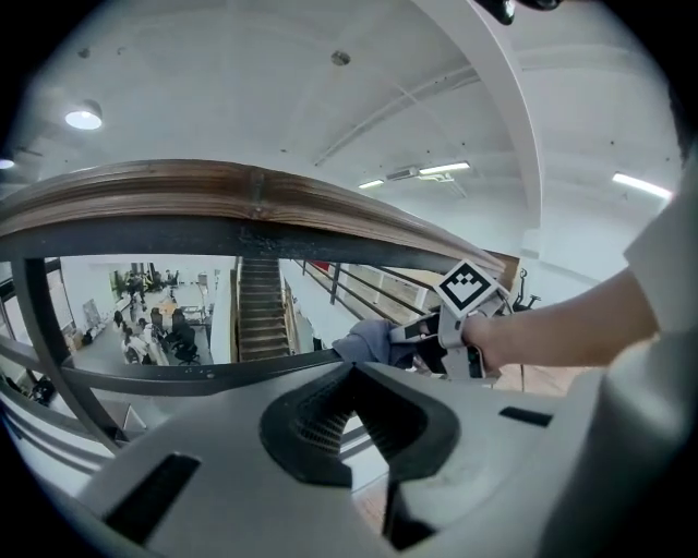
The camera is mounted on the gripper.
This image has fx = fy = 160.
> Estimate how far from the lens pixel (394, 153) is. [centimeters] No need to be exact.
about 372 centimeters
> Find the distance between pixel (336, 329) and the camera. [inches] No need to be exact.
about 73 inches
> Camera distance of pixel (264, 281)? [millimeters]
about 4866 millimeters
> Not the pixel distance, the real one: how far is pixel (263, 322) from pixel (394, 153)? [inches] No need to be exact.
about 229 inches
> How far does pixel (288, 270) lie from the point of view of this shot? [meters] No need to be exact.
about 4.28 meters
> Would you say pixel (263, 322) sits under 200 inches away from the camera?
yes
